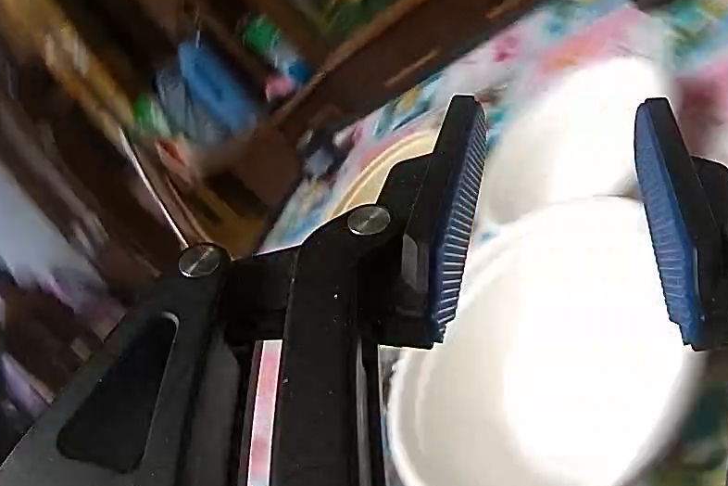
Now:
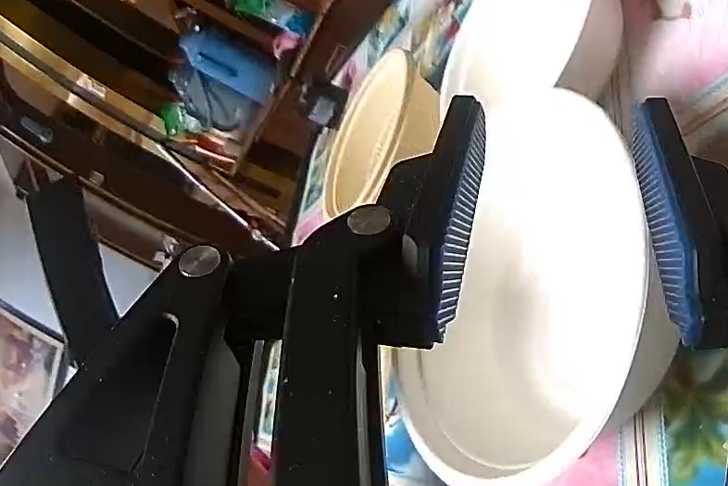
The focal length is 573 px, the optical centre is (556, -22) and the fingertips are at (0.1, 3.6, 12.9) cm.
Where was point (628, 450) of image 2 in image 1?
out of view
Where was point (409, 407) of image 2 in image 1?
[397, 428]
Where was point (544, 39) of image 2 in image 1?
[591, 157]
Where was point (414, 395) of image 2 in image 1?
[403, 419]
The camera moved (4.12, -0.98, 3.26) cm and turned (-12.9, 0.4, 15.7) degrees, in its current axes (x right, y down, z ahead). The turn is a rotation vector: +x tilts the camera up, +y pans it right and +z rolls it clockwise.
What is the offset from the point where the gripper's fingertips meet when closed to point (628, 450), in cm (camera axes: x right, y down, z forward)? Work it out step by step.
Match in image 1: out of view, so can't triangulate
Estimated depth ≈ 14.5 cm
Right of the camera ≈ 2.5 cm
Down from the camera ≈ 16.1 cm
From the fingertips = (right, down, depth) - fingertips = (2.5, 16.1, 14.5) - (0.1, 3.6, 12.9) = (2.4, 12.5, 1.6) cm
Is that point where the fingertips would close? no
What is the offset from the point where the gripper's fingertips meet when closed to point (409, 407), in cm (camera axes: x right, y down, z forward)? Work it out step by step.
Match in image 1: (397, 428)
Lens distortion: too large to triangulate
Estimated depth ≈ 16.9 cm
Right of the camera ≈ -5.6 cm
Down from the camera ≈ 16.5 cm
From the fingertips = (right, down, depth) - fingertips = (-5.6, 16.5, 16.9) - (0.1, 3.6, 12.9) = (-5.7, 12.9, 4.0) cm
Is that point where the fingertips would close? no
